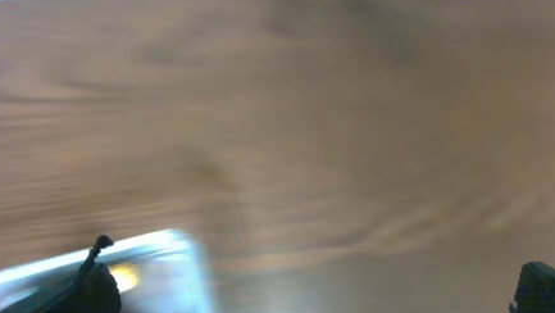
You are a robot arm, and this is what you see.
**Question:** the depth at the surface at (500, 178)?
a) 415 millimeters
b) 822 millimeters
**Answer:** a)

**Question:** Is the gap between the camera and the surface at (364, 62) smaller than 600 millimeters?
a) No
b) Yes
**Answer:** b)

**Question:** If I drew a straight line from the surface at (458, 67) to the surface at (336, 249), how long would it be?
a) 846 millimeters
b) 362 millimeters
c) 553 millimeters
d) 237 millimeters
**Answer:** d)

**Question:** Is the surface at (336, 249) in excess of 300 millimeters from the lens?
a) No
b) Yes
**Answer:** b)

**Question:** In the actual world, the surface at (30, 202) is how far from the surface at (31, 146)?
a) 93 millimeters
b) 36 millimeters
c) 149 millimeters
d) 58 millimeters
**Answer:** d)

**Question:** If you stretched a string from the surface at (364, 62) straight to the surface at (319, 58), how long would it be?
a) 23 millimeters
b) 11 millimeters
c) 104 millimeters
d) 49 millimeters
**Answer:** d)

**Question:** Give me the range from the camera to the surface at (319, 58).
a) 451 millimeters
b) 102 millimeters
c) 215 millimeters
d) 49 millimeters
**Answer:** a)

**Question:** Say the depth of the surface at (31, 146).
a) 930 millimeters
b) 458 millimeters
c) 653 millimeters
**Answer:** b)

